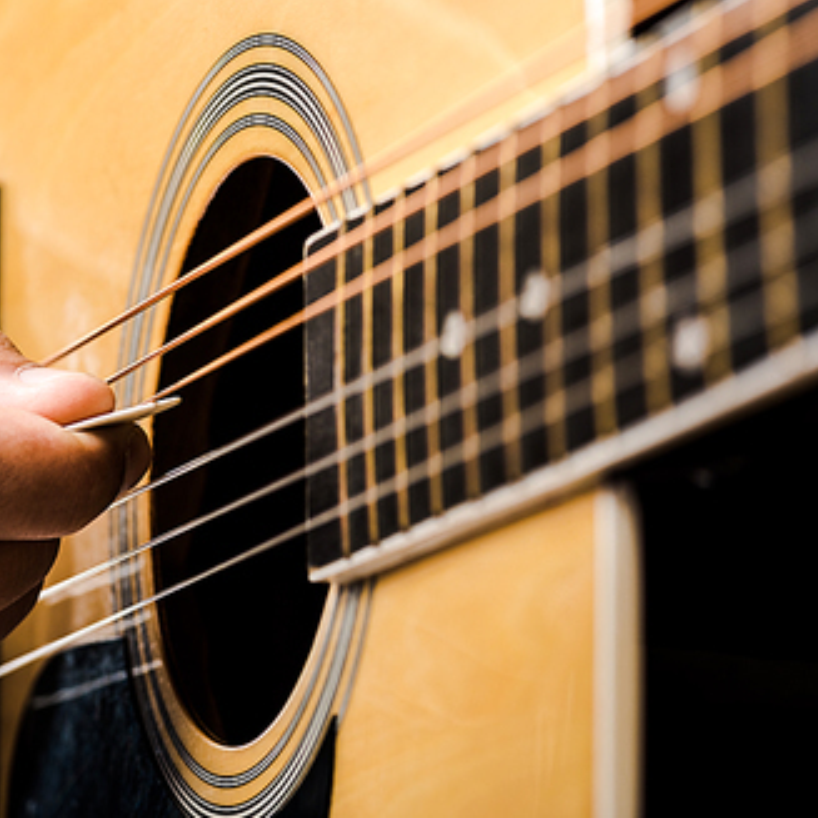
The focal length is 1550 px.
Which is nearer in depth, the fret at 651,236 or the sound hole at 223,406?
The fret.
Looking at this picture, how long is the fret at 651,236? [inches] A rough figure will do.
2 in.
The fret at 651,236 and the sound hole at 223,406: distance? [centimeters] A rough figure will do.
13 cm.
